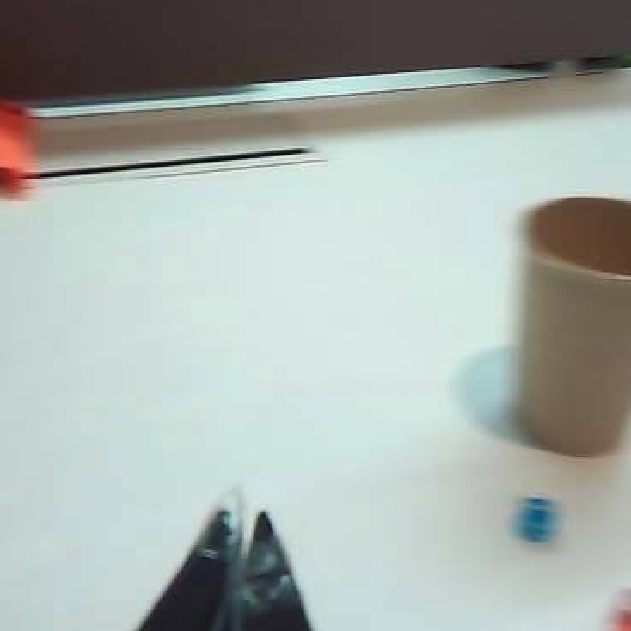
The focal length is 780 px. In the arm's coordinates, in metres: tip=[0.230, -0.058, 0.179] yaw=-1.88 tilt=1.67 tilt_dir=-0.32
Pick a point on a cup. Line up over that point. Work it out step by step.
Cup: pixel (606, 322)
Where the gripper would land: below the picture
Error right in the picture: about 0.114 m
Error up in the picture: about 0.183 m
Picture right, in the arm's axes = (cos(yaw), sin(yaw)) = (cos(-1.88), sin(-1.88)) = (-0.304, -0.953)
Picture up, in the arm's axes = (-sin(yaw), cos(yaw)) = (0.953, -0.304)
Move = error right * picture right + error up * picture up = 0.114 * (-0.304, -0.953) + 0.183 * (0.953, -0.304) = (0.140, -0.164) m
Goal = tip + move = (0.230, -0.058) + (0.140, -0.164) = (0.370, -0.222) m
Distance to move = sqrt(0.140^2 + (-0.164)^2) = 0.216 m
Lined up to begin with (within 0.02 m)? 0.216 >= 0.02, so no
